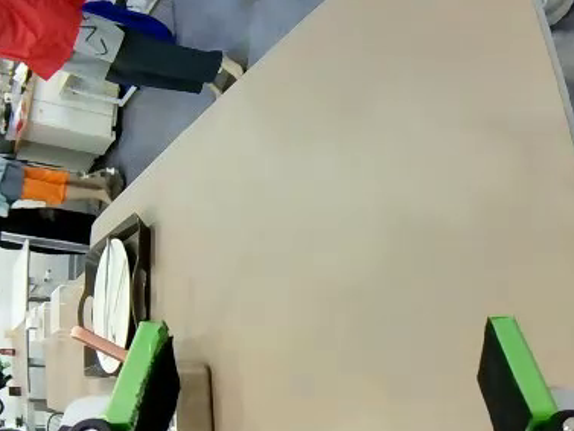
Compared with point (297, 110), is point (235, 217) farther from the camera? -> yep
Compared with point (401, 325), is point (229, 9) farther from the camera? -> yep
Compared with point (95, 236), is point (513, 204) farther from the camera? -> nope
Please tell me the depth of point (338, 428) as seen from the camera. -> 469 millimetres
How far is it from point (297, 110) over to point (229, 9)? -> 2590 millimetres
